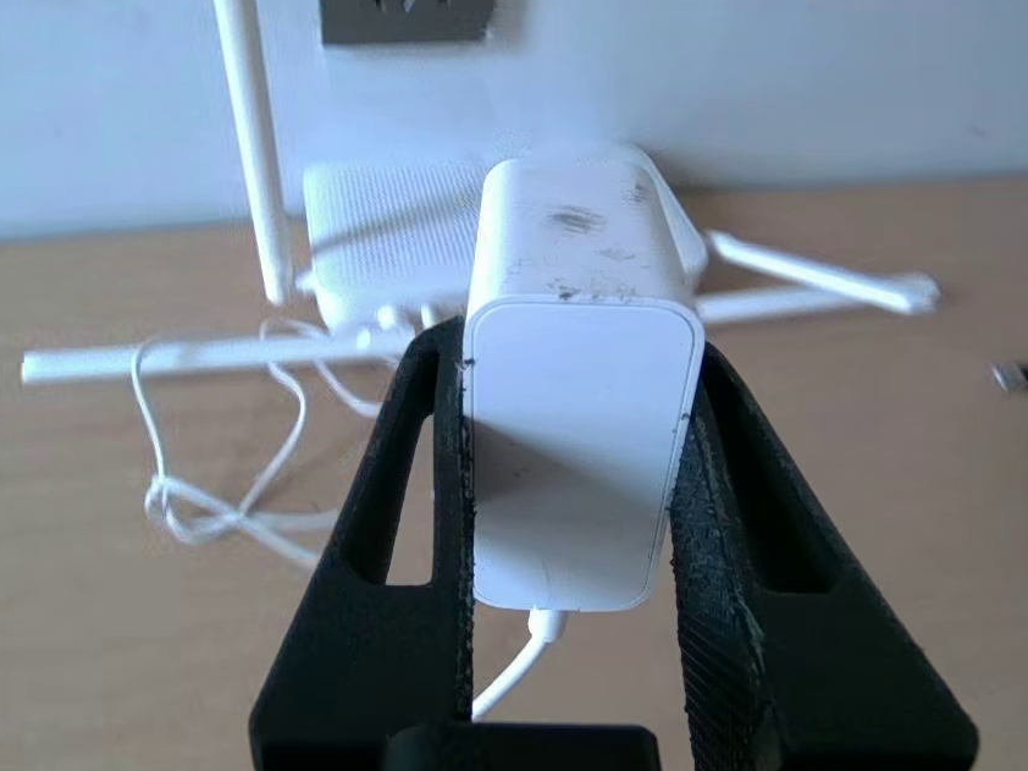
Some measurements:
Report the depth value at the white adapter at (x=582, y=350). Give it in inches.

3.6

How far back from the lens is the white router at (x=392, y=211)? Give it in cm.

39.7

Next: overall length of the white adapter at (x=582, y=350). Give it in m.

0.066

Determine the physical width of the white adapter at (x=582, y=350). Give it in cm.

2.7

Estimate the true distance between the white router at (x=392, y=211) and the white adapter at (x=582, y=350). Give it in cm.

32.2

